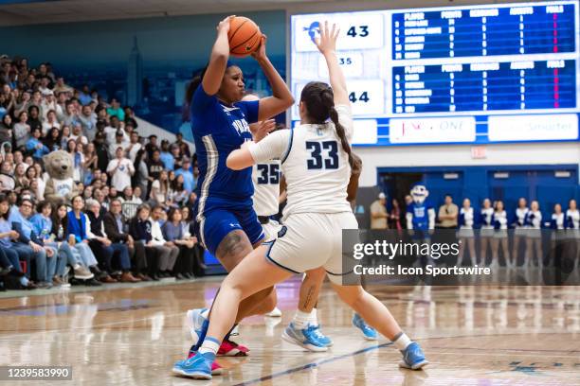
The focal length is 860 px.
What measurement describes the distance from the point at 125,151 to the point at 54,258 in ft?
18.8

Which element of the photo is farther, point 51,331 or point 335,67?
point 51,331

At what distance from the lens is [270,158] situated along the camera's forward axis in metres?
4.88

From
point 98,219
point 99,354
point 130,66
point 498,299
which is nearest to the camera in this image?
point 99,354

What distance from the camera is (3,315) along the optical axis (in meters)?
8.96

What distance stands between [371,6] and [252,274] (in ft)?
54.3

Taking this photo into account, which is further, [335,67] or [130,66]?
[130,66]

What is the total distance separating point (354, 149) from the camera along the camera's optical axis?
67.5ft

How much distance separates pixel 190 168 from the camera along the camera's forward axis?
2014 centimetres

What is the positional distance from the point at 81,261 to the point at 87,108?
18.2 ft

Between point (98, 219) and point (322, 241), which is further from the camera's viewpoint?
point (98, 219)

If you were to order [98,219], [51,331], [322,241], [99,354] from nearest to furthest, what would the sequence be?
[322,241]
[99,354]
[51,331]
[98,219]

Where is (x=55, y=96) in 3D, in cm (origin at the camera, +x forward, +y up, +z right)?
(1828, 205, -500)

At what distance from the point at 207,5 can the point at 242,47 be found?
16517 mm

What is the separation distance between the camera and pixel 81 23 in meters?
22.9

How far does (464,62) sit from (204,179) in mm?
14682

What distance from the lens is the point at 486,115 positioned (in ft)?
64.1

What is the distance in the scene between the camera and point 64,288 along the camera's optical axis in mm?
13211

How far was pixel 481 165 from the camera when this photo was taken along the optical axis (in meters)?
20.4

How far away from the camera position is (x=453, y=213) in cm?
2006

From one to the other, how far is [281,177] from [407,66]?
11664mm

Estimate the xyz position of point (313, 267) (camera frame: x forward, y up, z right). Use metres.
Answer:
(4.87, -0.42, 0.13)

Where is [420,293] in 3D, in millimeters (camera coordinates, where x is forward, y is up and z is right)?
(12203, -1436, 1854)
